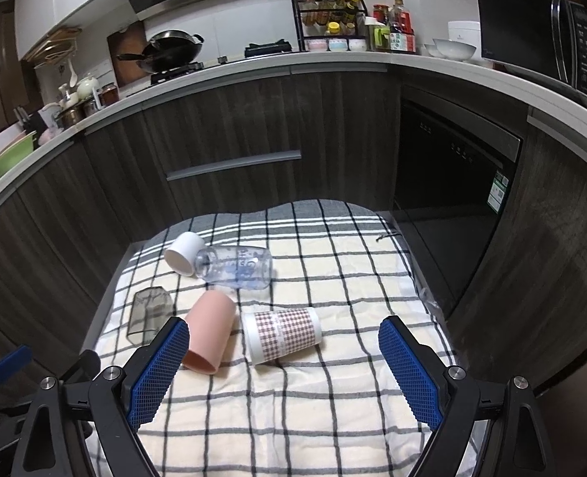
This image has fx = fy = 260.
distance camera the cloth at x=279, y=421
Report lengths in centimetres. 25.0 centimetres
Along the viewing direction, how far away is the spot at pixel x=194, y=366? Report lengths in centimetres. 30.5 centimetres
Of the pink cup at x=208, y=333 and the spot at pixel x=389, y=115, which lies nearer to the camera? The pink cup at x=208, y=333
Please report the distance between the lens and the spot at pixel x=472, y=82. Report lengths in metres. 0.370 metres
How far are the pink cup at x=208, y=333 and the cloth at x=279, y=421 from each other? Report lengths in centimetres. 14.1 centimetres
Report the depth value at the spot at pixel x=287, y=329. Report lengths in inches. 11.6 inches
